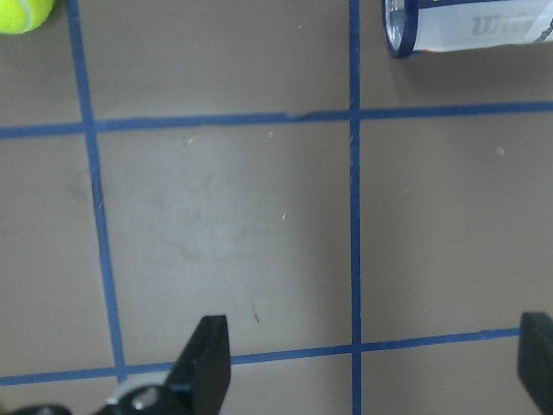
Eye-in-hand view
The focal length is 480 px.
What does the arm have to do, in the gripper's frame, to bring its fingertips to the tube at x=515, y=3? 120 mm right, 145 mm up, 251 mm forward
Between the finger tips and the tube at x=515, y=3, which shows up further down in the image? the finger tips
